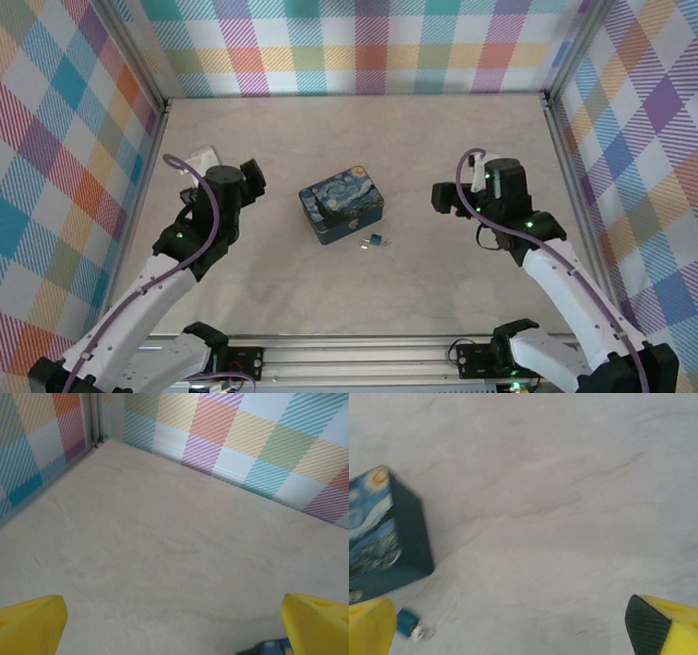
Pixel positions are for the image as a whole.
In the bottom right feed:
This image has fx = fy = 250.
Vertically, in the tool's frame, how far is it from the tool tip's line to the padlock at (411,626)?
=> 167 millimeters down.
Moving forward 80 millimeters along where it's aimed, does the hand stay short of the padlock at (411,626)? Yes or no?
=> Yes.
Tell me whether the padlock at (411,626) is left or right of the end effector.
=> Left.
